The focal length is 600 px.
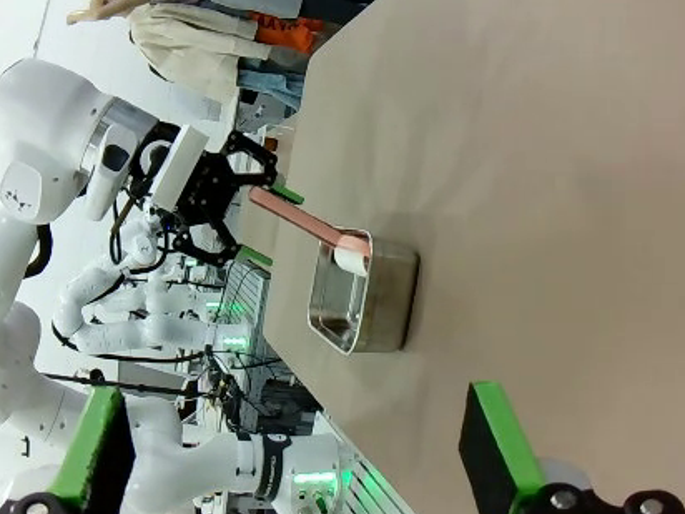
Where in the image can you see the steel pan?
[359,301]

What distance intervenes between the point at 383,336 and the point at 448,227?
0.407 ft

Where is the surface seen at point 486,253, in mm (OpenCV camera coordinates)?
(118, -2, 485)

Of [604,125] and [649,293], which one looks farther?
[604,125]

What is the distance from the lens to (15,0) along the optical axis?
12.468 feet

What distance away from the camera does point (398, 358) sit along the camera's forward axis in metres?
0.613

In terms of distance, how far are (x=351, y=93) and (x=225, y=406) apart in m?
1.730

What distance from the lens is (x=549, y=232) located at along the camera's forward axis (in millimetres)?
409

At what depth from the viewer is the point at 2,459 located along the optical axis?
3952 mm

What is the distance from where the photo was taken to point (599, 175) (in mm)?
365

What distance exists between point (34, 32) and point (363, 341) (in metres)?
4.394

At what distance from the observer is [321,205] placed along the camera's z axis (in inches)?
37.94

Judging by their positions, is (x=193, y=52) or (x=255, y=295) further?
(x=193, y=52)

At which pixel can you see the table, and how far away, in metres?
(639,80), 0.333 metres

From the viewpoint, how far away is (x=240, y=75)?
308.7cm

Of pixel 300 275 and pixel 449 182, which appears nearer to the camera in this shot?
pixel 449 182

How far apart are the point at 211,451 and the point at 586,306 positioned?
31.85 inches

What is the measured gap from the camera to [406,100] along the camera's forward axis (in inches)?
27.24

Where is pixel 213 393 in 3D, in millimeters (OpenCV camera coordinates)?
(-533, 571, 2436)
